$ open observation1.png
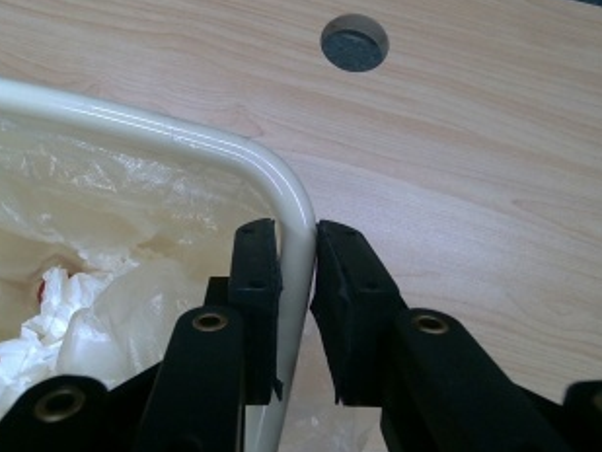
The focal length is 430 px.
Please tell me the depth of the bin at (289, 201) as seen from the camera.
10.9 centimetres.

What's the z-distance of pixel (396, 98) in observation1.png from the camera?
30.7 centimetres.

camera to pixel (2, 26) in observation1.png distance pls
28.8 centimetres.

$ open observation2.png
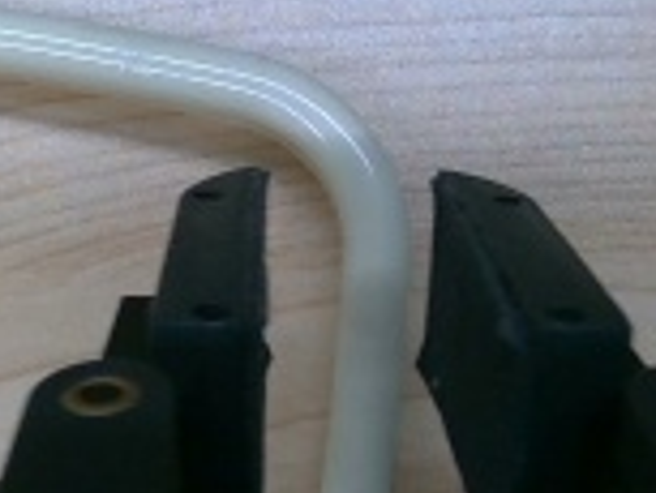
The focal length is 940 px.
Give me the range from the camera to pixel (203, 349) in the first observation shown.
6.4 centimetres.

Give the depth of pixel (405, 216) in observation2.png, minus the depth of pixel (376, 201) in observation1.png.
-15.6 centimetres.

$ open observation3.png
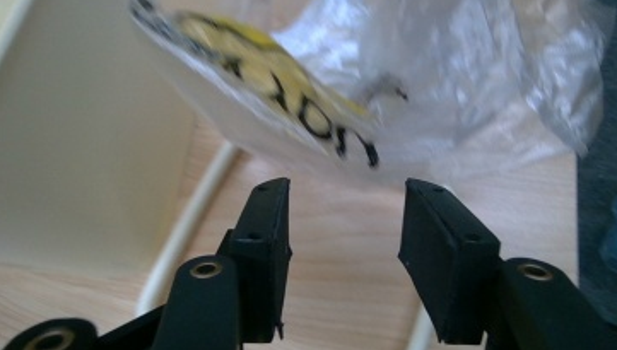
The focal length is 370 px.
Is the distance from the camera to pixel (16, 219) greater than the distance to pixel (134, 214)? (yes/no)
No.

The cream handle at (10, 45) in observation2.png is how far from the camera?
13.8 centimetres.

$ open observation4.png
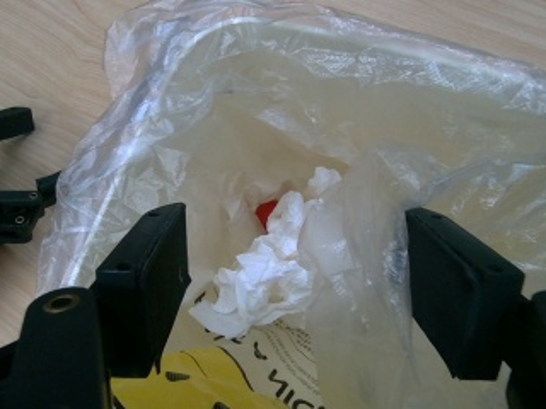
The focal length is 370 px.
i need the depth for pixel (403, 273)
9.4 centimetres.

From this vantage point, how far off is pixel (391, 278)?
9.5 centimetres.

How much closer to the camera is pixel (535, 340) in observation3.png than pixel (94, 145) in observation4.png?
7.7 centimetres.

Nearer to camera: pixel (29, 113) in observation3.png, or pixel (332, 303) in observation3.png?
Pixel (29, 113) in observation3.png.

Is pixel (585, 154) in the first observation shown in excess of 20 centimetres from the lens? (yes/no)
Yes.

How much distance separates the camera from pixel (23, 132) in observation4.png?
30.5 centimetres.

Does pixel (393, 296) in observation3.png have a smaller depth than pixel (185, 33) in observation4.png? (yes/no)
No.

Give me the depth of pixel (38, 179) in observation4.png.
25.6 centimetres.

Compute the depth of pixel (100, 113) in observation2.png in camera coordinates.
14.5 centimetres.

